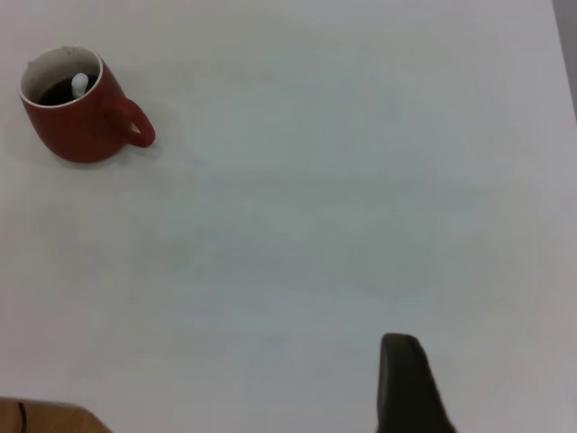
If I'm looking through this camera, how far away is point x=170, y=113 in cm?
60.8
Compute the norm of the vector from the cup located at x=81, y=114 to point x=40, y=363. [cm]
22.8
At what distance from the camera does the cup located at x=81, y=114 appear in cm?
51.6
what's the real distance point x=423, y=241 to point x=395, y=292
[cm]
6.1
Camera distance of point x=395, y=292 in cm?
50.5
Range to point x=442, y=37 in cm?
65.4
